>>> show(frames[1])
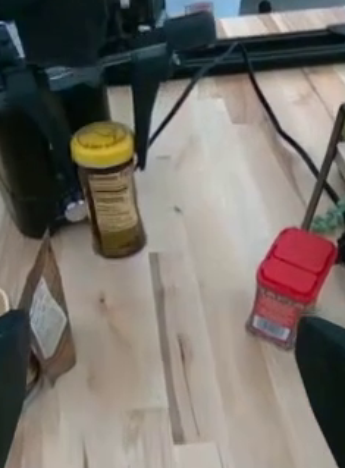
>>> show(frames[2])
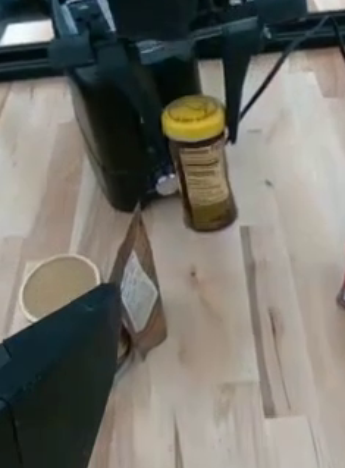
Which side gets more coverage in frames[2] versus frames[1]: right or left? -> left
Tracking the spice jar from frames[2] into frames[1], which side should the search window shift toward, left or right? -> left
